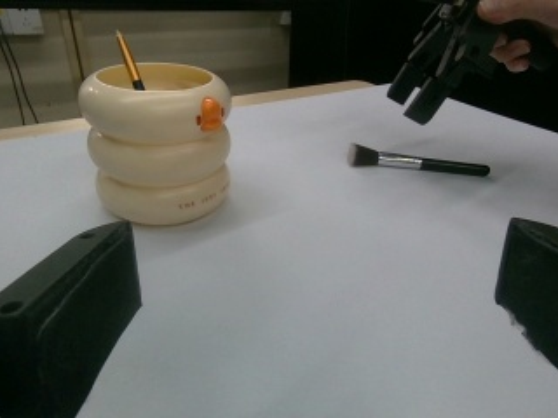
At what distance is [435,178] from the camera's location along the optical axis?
386 mm

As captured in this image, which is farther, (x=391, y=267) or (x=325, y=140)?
(x=325, y=140)

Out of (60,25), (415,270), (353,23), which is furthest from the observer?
(353,23)

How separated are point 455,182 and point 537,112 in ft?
2.684

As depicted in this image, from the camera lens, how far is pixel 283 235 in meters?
0.284

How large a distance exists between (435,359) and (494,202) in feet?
0.685

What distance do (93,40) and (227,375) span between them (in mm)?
1493

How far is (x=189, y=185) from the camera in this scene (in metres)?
0.270

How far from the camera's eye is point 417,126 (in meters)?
0.510

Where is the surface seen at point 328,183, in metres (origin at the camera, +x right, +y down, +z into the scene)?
(0.047, -0.024, 0.359)

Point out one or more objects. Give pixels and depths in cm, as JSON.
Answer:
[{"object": "thin brush", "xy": [126, 58], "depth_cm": 28.0}, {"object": "black-handled makeup brush", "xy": [419, 162], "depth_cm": 39.3}, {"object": "cream ringed holder", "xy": [154, 145], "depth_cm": 24.7}]

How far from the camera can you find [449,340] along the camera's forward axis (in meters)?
0.214

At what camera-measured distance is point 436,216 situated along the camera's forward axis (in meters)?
0.325

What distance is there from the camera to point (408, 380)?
19.2 centimetres

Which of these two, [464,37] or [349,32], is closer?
[464,37]

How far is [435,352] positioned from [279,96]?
52.1 cm

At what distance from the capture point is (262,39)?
1809 millimetres

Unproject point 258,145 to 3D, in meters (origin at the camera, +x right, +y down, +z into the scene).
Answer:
(-0.022, -0.071, 0.421)
